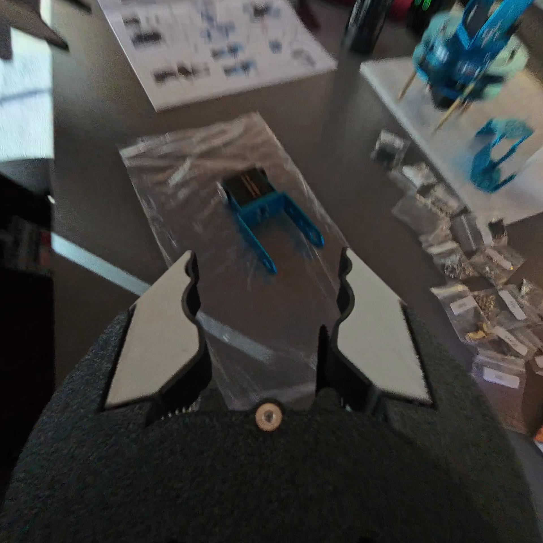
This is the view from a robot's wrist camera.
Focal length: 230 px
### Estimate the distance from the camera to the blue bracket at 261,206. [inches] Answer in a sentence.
In this image, the depth of the blue bracket at 261,206 is roughly 8.8 inches.

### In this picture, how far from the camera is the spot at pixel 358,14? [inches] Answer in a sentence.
The distance from the camera to the spot at pixel 358,14 is 13.4 inches.

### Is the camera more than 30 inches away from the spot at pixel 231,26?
no

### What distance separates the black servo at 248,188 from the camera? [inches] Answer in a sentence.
The camera sees the black servo at 248,188 at a depth of 9.0 inches.

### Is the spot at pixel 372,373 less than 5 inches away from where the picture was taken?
yes

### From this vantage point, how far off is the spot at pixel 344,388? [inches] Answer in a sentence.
In this image, the depth of the spot at pixel 344,388 is roughly 2.8 inches.

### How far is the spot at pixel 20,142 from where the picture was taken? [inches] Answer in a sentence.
The spot at pixel 20,142 appears at a camera distance of 45.0 inches.

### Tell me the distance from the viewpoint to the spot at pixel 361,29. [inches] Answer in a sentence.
From the look of it, the spot at pixel 361,29 is 13.7 inches from the camera.

